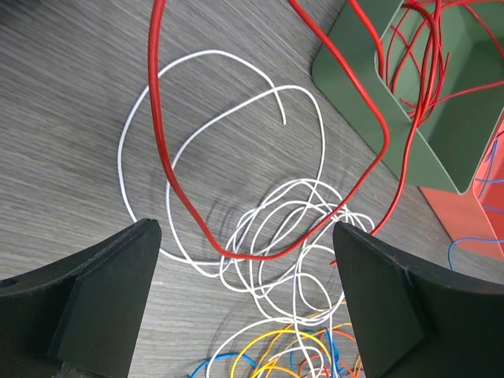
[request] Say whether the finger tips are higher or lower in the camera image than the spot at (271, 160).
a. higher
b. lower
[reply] b. lower
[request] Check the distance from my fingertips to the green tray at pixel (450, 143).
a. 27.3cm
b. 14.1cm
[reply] a. 27.3cm
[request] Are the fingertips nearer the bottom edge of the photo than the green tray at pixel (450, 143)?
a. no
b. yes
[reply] b. yes
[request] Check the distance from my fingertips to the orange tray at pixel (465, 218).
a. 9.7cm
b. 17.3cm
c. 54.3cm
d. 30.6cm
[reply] d. 30.6cm
